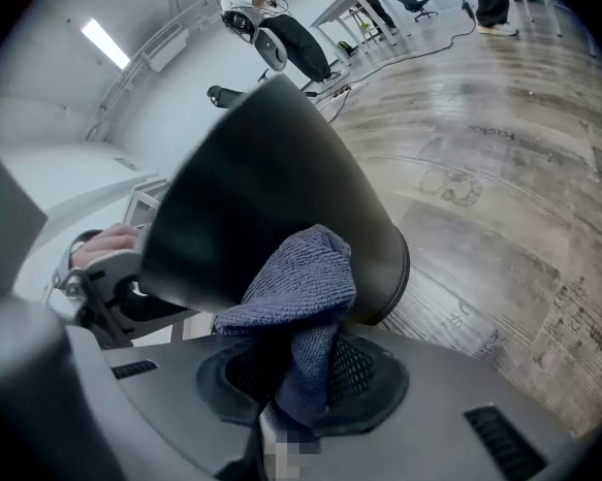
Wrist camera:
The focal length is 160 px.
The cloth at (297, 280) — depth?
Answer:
About 3.0 inches.
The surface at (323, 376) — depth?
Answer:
About 2.9 inches.
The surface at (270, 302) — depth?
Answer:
About 2.8 inches.
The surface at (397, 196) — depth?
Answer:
About 10.3 inches.
